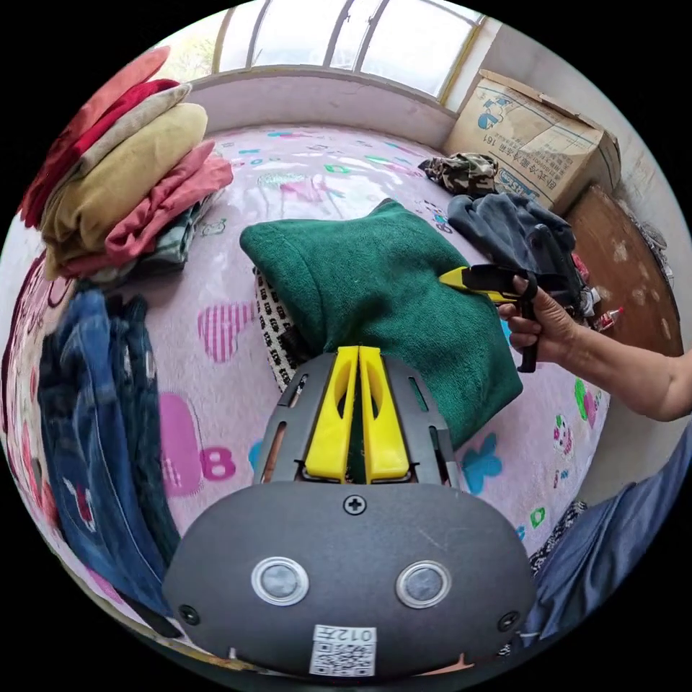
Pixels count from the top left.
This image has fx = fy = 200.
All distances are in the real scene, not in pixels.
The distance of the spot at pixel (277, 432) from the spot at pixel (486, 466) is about 28.5 centimetres.
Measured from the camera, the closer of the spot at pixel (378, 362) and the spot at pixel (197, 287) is the spot at pixel (378, 362).
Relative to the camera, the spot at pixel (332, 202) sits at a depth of 38.4 centimetres.
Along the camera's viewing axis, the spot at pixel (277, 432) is 7.5 centimetres out.
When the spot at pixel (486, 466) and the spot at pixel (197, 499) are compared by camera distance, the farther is the spot at pixel (486, 466).
